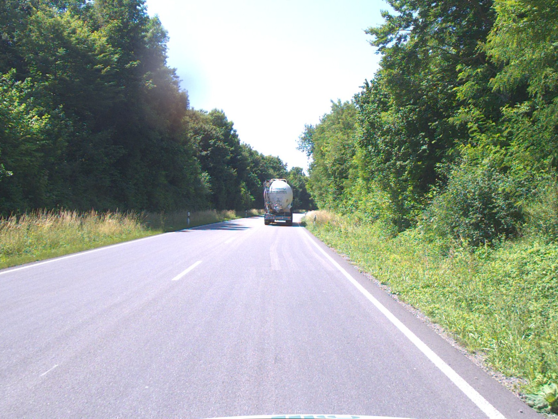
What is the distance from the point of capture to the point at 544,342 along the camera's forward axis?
21.2 feet

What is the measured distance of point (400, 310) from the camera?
332 inches

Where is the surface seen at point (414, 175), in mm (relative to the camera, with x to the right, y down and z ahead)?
(6120, -1482, 25338)

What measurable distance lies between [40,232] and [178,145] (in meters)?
30.7

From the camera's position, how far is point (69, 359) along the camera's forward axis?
5662mm

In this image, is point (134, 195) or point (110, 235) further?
point (134, 195)

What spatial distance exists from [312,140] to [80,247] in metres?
59.3

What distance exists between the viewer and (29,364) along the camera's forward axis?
5493 millimetres

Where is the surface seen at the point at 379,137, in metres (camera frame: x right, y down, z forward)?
(5.18, -3.56, 28.91)

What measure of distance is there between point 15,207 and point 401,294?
18.9 meters

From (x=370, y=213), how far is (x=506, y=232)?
21342mm

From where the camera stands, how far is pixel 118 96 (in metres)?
38.9

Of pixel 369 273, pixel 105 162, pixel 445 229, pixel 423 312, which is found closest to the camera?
pixel 423 312

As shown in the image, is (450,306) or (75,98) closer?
(450,306)

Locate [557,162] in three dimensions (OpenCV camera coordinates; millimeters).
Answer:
(7685, -1229, 15440)

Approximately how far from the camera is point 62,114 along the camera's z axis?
113ft

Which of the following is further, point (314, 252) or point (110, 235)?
point (110, 235)

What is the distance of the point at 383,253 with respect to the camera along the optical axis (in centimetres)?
1939

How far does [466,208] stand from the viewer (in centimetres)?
1724

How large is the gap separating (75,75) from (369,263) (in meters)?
26.1

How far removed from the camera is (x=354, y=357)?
5816mm

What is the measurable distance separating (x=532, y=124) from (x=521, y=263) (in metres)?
4.79

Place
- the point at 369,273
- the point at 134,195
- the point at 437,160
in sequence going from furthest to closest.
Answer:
the point at 134,195, the point at 437,160, the point at 369,273
